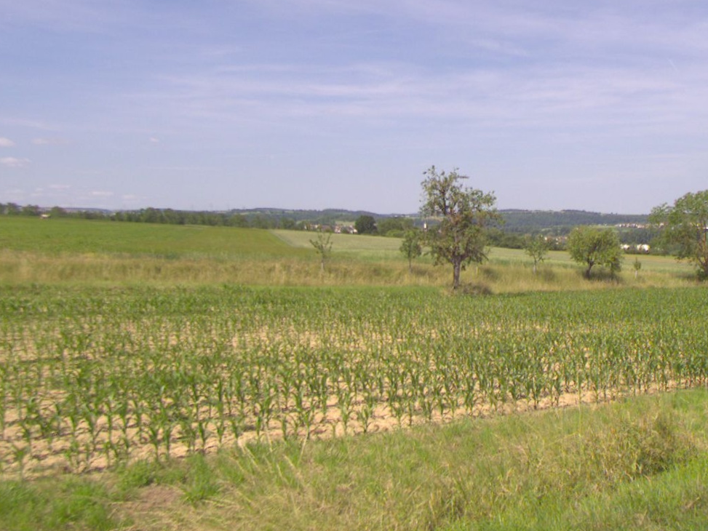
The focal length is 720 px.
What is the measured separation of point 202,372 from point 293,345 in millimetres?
4316

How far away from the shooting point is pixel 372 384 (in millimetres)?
10802

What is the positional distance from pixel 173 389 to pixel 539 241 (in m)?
58.7

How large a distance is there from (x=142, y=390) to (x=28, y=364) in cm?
449

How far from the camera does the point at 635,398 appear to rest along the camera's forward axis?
10817 mm

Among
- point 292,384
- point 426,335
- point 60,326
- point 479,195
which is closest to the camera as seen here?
point 292,384

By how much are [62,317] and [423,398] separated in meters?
11.7

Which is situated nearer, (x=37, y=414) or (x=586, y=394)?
(x=37, y=414)

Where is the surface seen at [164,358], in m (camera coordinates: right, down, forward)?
(-3.28, 1.59, 13.51)

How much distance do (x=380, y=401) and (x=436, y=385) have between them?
90 cm

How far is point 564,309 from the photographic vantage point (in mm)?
26980

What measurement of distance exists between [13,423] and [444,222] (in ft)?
101

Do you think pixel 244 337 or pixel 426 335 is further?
pixel 426 335

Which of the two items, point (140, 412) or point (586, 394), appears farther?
point (586, 394)

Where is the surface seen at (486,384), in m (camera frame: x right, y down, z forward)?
(2.32, 2.00, 12.39)

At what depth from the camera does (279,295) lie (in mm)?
29140

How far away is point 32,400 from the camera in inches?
404

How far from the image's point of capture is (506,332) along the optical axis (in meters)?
19.9

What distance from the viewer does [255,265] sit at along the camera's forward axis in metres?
47.1

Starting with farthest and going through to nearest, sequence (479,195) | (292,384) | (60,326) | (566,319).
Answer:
(479,195)
(566,319)
(60,326)
(292,384)

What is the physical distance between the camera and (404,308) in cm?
2597

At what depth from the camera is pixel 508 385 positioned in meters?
11.3

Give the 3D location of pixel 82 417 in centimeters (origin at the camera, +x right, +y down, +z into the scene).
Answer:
(-329, 181, 956)
